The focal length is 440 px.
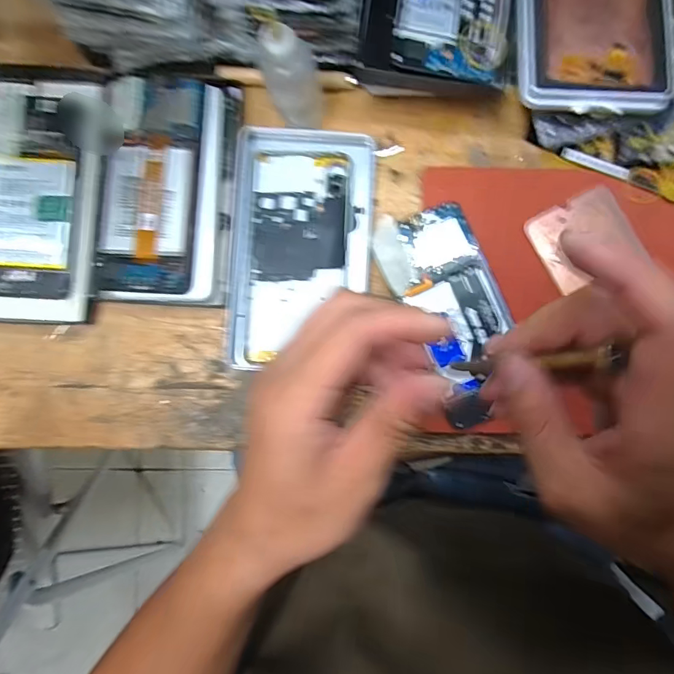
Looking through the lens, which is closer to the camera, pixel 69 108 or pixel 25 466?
pixel 69 108

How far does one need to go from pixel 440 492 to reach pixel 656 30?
1.432 feet

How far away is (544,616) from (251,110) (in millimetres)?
426

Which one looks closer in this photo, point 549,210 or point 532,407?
point 532,407

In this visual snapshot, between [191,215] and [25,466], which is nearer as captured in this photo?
[191,215]

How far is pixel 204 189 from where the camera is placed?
0.336 meters

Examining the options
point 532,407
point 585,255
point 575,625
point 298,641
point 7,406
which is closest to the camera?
point 585,255

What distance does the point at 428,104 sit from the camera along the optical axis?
0.348 meters

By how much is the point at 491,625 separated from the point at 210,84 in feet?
1.417

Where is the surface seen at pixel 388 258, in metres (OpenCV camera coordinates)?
(0.039, -0.059, 0.330)

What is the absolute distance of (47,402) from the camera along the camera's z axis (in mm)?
344

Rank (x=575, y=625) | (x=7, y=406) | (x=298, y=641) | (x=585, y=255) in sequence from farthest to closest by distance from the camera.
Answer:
(x=7, y=406) → (x=298, y=641) → (x=575, y=625) → (x=585, y=255)

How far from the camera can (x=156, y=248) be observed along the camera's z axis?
329mm

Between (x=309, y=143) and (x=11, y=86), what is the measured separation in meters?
0.227

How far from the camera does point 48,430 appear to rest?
0.342 m

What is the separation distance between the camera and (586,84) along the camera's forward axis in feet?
0.965

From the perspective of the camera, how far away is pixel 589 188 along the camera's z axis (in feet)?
1.090

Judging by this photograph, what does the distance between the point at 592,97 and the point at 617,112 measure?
20 millimetres

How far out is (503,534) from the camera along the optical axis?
0.381m

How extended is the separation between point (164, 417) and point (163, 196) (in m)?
0.162

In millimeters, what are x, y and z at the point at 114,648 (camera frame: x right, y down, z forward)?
(-142, 200, 291)

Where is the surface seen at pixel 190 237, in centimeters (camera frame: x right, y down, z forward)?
(-10.6, -7.3, 33.3)

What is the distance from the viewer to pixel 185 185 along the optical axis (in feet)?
1.085
